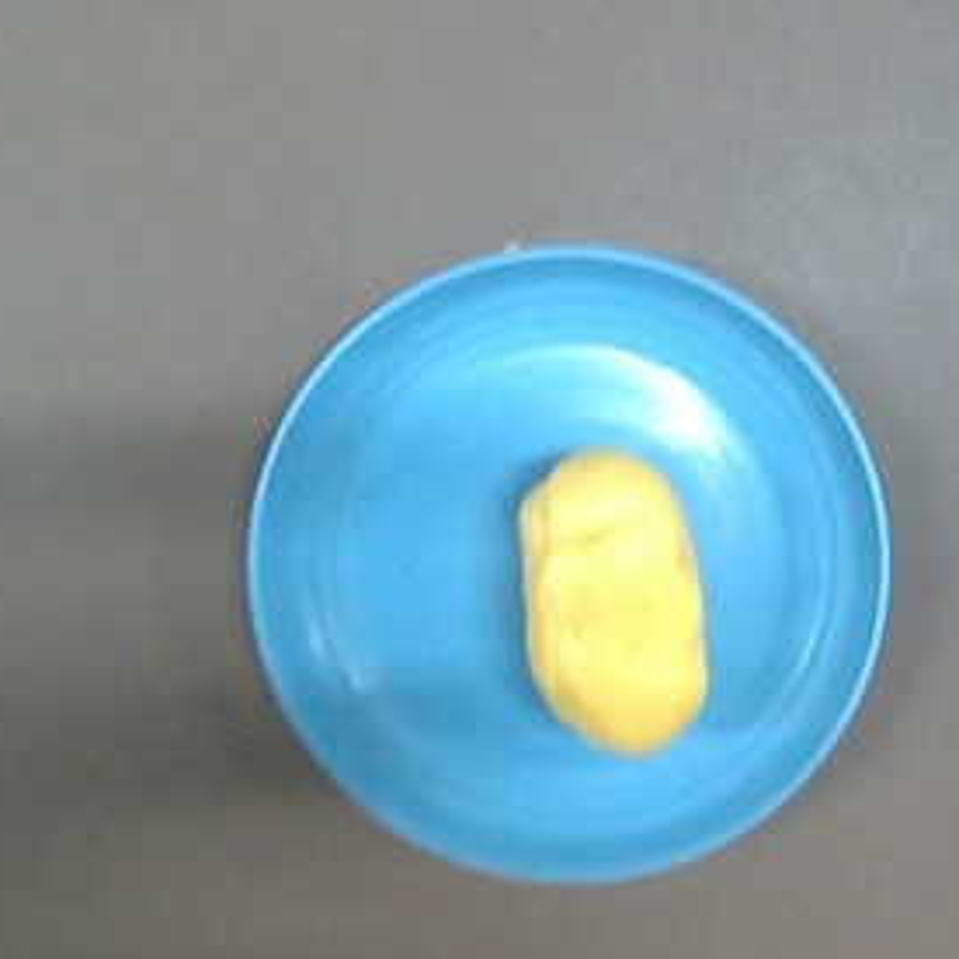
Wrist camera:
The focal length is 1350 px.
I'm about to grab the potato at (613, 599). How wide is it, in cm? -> 5.1 cm
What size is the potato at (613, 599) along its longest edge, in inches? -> Estimated 3.5 in.
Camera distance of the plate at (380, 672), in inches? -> 16.9 in.
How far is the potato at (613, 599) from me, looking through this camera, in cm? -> 38.3 cm, roughly.
